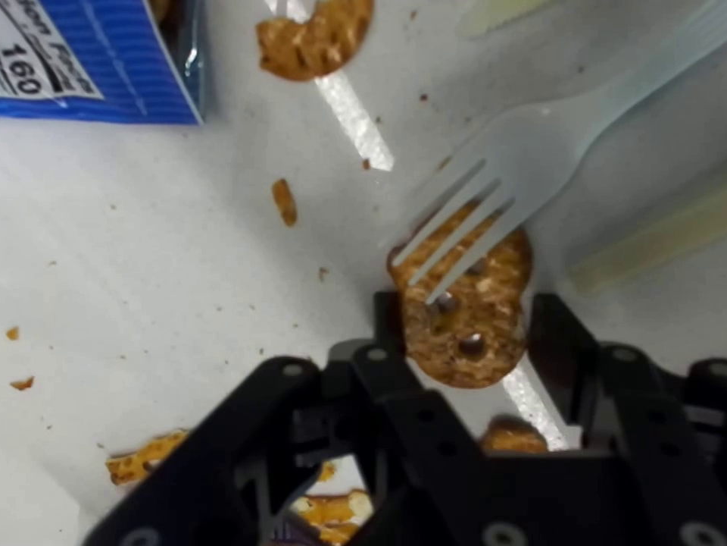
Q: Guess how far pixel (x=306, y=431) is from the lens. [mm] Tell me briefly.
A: Pixel (x=306, y=431) sits about 115 millimetres away.
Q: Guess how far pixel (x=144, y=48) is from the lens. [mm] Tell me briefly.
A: Pixel (x=144, y=48) sits about 127 millimetres away.
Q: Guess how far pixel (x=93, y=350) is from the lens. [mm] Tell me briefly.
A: Pixel (x=93, y=350) sits about 188 millimetres away.
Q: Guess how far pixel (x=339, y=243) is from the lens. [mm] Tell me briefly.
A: Pixel (x=339, y=243) sits about 165 millimetres away.
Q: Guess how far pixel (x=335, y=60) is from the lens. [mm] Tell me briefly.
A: Pixel (x=335, y=60) sits about 145 millimetres away.
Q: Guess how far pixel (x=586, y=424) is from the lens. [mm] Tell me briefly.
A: Pixel (x=586, y=424) sits about 131 millimetres away.
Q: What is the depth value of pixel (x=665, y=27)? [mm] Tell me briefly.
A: Close to 137 millimetres.
